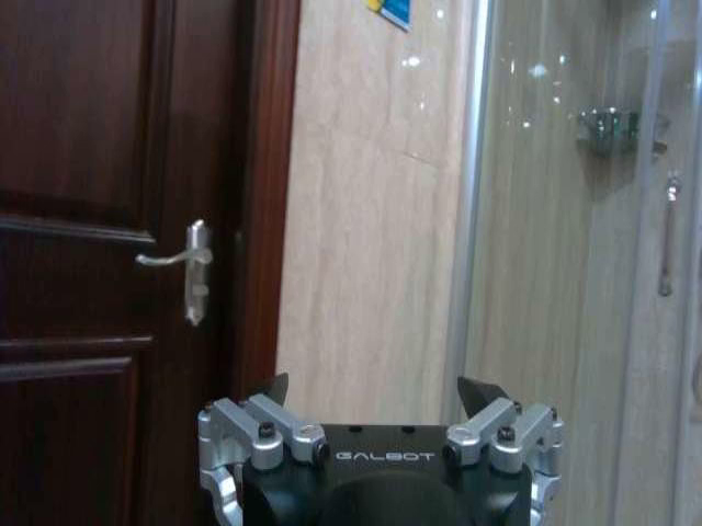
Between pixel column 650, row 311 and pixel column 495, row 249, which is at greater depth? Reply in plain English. Of the two, pixel column 650, row 311 and pixel column 495, row 249, the farther is pixel column 495, row 249.
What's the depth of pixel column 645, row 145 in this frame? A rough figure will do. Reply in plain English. The estimated depth of pixel column 645, row 145 from the camera is 0.66 meters.
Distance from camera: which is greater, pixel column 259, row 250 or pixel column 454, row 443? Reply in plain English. In terms of distance to the camera, between pixel column 259, row 250 and pixel column 454, row 443 the larger belongs to pixel column 259, row 250.
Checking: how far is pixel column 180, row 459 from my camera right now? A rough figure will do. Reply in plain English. The depth at pixel column 180, row 459 is 0.67 meters.
